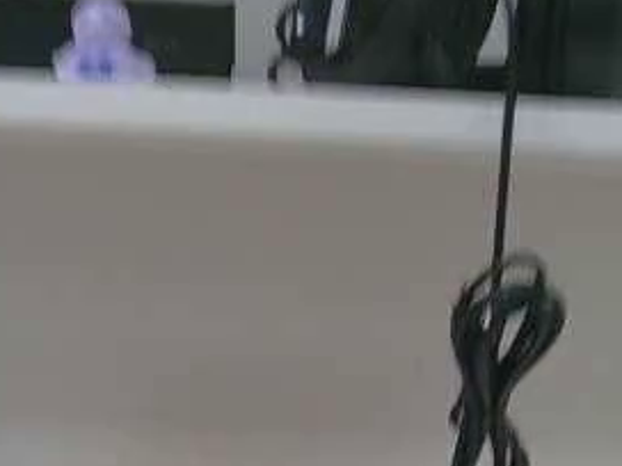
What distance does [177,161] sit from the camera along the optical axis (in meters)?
0.59

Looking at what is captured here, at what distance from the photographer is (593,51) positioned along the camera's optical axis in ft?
1.34

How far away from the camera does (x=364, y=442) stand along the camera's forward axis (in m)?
0.62

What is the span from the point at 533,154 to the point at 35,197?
0.34 meters

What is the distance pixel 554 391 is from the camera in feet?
2.08

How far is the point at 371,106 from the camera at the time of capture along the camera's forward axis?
36.4 centimetres

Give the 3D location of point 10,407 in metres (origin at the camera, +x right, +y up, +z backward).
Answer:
(-0.206, -0.119, -0.587)

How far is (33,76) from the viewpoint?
18.89 inches

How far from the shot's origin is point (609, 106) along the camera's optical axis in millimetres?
421

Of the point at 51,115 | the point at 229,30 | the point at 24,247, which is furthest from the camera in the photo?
the point at 24,247

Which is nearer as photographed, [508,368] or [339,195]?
[508,368]

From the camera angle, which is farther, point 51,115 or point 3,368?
point 3,368

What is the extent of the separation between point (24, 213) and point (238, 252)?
0.477ft

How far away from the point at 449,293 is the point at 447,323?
0.067 ft

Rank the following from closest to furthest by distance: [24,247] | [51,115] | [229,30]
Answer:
[51,115] < [229,30] < [24,247]

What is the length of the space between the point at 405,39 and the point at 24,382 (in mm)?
356

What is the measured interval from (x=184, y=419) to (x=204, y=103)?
30.8 centimetres

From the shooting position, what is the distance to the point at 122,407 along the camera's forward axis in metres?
0.60

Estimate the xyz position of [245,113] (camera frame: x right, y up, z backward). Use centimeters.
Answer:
(-2.6, 4.7, -35.7)

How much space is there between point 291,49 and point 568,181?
272 millimetres

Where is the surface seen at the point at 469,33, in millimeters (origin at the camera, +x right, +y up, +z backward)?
(66, 83, -396)

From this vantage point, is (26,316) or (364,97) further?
(26,316)

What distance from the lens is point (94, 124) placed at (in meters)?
0.35
